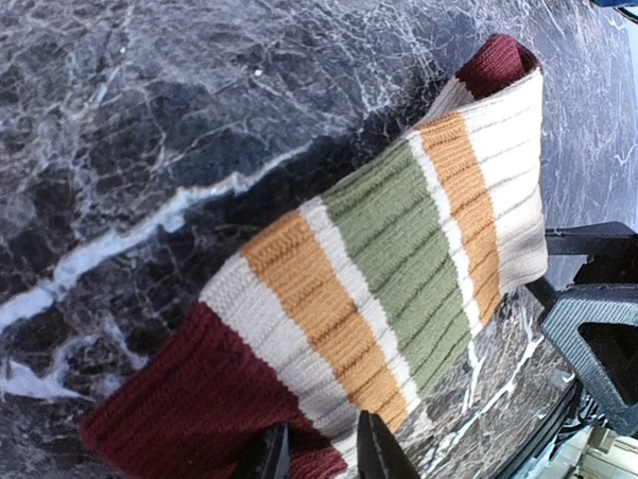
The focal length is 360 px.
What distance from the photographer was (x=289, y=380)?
81 millimetres

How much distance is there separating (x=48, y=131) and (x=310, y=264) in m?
0.062

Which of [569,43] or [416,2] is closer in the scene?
[416,2]

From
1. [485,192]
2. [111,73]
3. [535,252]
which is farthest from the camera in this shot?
[535,252]

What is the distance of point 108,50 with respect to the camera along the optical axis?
0.059 meters

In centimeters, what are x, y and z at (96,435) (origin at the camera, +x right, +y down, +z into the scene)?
(-5.2, 4.6, 6.6)

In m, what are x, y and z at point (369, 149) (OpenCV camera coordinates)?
(0.014, -0.025, 0.100)

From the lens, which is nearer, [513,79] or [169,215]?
[169,215]

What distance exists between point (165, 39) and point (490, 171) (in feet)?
0.318

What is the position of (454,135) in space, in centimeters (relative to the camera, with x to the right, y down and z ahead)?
(3.7, -2.8, 9.3)

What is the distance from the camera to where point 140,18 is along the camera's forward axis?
6.1 cm

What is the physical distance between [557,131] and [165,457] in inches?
9.31

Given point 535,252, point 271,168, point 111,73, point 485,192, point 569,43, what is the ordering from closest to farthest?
point 111,73
point 271,168
point 485,192
point 535,252
point 569,43

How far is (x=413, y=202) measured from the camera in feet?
0.298

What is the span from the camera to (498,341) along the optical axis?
6.59 inches

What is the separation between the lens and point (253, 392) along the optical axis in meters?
0.077

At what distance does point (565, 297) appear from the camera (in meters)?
0.099

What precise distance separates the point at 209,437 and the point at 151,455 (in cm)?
1.5

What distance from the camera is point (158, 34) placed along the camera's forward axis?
6.4 cm

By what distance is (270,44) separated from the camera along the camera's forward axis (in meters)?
0.079

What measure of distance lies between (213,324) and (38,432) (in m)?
0.055

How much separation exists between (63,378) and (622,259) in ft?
0.722

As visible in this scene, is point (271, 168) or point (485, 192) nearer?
point (271, 168)
